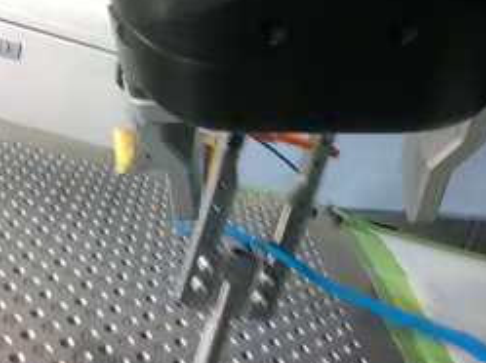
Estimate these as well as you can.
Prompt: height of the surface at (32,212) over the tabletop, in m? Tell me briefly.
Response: Its height is 0.000 m.

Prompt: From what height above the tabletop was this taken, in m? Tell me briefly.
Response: It's 0.196 m up.

